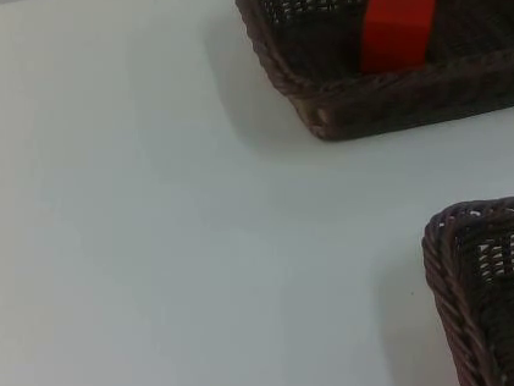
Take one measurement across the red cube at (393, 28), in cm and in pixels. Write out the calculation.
Physical size ≈ 5.0 cm
Endpoints: (362, 26), (429, 32)
Apparent size = √((429 - 362)² + (32 - 26)²) = 67 px
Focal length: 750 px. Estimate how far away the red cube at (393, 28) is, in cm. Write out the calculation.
Distance = focal length · physical size / apparent size = 750 · 5.0 / 67 = 56.0 cm
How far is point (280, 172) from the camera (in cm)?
56.0
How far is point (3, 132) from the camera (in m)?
0.601
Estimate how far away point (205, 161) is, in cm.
57.1
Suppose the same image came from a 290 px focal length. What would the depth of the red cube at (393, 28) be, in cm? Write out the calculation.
Distance = focal length · physical size / apparent size = 290 · 5.0 / 67 = 21.6 cm
